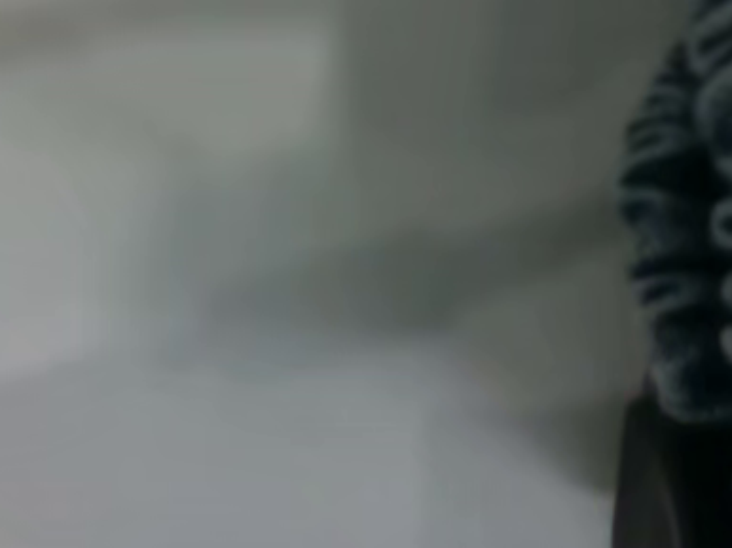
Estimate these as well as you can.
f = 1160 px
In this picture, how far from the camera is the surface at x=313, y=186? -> Close to 11.5 cm.
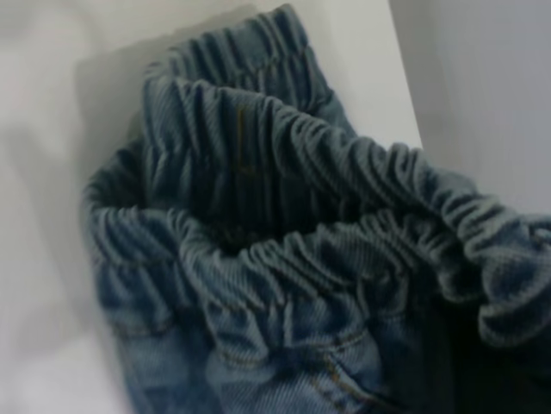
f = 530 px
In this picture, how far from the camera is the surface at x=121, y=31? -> Close to 16.9 cm.
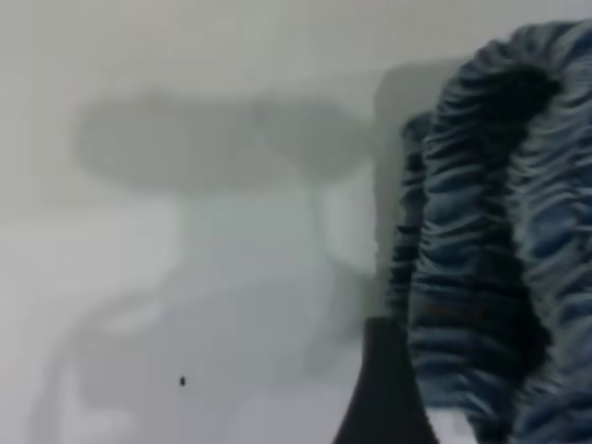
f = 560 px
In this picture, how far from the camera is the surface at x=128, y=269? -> Close to 17.4 cm.
